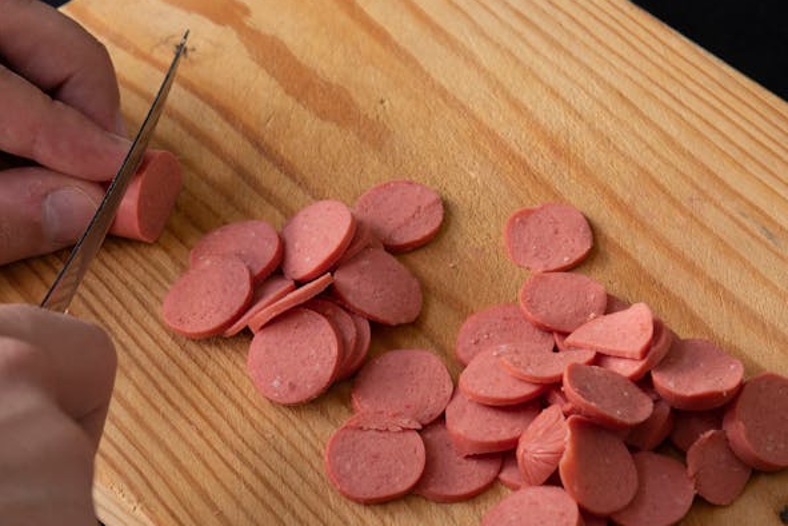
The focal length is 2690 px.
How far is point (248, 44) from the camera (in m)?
0.750
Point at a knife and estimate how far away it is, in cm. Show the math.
Location: (107, 200)
Endpoints: (54, 307), (186, 34)
Size in pixels = √((186 - 54)² + (307 - 34)²) = 303 px
Physical size ≈ 7.5 cm
Depth = focal length × physical size / size in pixels = 2690 × 7.5 / 303 = 66.6 cm
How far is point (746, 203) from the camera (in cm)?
69.5
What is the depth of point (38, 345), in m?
0.576
